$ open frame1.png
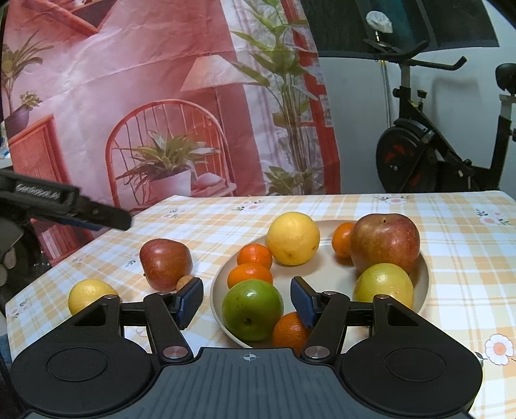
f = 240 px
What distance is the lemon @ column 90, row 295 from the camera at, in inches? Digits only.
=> 7.9
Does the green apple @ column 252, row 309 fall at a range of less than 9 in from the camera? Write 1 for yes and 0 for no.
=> 1
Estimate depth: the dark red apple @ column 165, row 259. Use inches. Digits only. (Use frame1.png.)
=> 9.3
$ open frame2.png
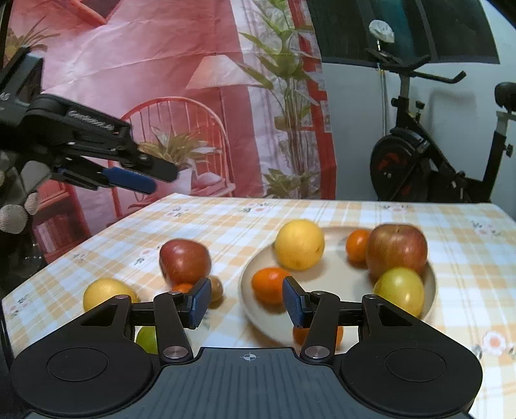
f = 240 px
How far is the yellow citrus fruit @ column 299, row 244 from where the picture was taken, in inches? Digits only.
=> 9.6
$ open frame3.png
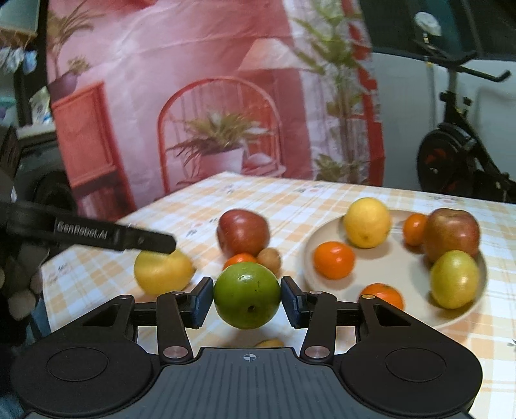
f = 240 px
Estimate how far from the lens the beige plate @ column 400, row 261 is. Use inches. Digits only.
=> 8.3
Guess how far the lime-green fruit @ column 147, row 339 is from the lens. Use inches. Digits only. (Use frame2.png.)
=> 5.9
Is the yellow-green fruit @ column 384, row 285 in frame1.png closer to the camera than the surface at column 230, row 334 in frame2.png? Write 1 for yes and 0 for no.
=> 1
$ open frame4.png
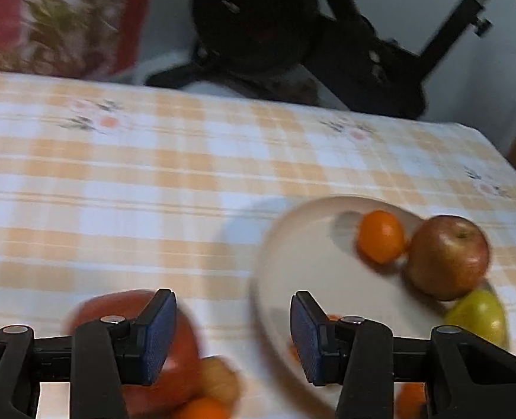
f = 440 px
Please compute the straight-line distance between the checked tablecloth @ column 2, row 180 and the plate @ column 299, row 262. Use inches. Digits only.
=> 8.9
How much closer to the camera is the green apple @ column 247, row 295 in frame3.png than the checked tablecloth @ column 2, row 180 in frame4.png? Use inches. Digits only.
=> 6.5
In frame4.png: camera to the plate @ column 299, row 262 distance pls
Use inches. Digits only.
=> 12.0
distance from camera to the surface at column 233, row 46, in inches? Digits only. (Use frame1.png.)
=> 26.6
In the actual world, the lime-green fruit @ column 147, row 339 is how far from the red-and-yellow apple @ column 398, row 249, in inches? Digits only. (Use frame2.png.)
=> 8.4
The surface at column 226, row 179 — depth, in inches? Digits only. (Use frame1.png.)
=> 32.5
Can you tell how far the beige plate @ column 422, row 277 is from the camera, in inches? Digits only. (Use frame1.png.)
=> 6.1
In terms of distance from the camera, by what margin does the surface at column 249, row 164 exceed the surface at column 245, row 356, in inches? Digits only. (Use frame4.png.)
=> 5.4
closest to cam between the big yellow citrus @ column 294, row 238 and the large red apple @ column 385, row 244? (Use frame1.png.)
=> large red apple
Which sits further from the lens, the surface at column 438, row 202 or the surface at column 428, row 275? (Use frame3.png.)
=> surface at column 438, row 202
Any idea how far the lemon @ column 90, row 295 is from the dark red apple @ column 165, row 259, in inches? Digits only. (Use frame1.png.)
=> 3.6
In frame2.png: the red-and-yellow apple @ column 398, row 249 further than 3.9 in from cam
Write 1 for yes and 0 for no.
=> 1
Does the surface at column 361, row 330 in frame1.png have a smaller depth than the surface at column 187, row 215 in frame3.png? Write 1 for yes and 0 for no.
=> 1
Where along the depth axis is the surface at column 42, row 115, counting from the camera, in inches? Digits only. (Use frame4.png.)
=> 14.1
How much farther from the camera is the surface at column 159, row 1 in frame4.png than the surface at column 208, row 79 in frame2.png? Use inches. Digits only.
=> 27.4
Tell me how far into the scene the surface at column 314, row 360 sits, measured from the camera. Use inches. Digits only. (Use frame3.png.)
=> 2.1
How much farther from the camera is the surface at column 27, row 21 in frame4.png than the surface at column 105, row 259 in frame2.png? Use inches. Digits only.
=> 10.5
